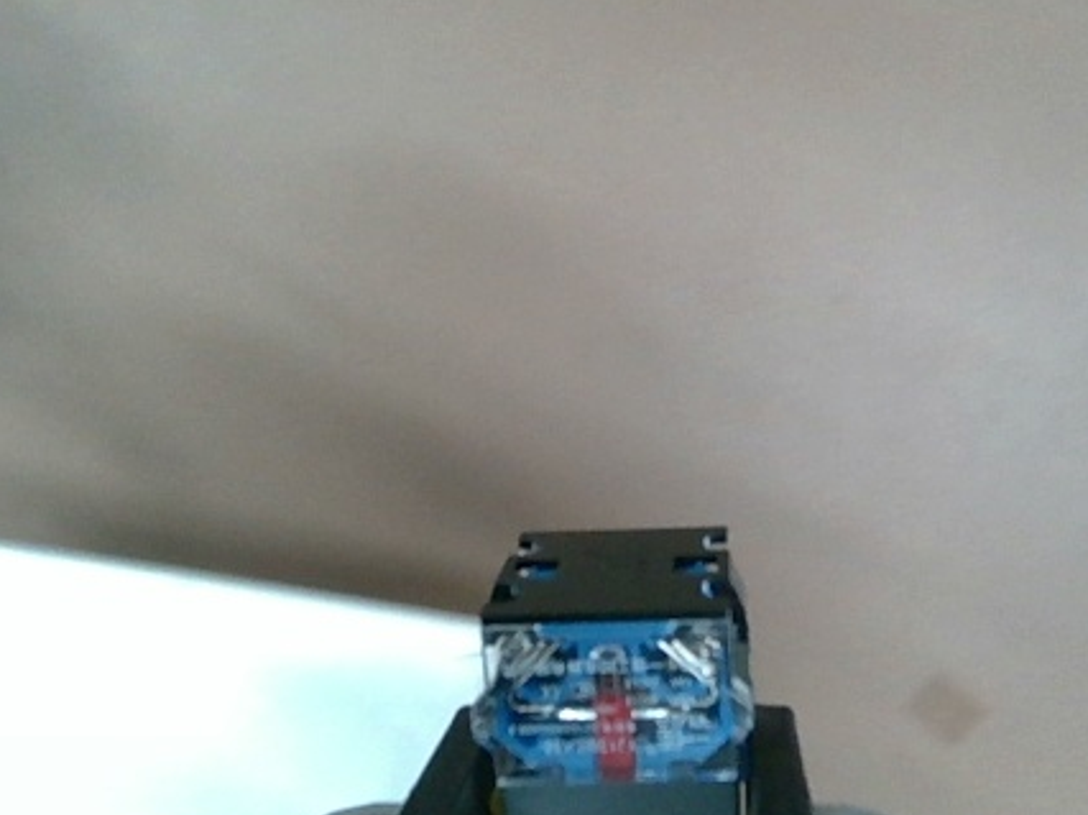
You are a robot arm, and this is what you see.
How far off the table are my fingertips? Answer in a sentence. The fingertips are 313 millimetres off the table.
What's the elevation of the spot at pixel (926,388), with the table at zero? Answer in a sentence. The spot at pixel (926,388) is 0 millimetres above the table.
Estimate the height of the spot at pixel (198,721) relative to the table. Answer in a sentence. Relative to the table, the height of the spot at pixel (198,721) is 167 millimetres.
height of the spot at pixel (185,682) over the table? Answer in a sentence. The spot at pixel (185,682) is 169 millimetres above the table.
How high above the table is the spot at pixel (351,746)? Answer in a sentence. Measured up from the table, the spot at pixel (351,746) is at 166 millimetres.
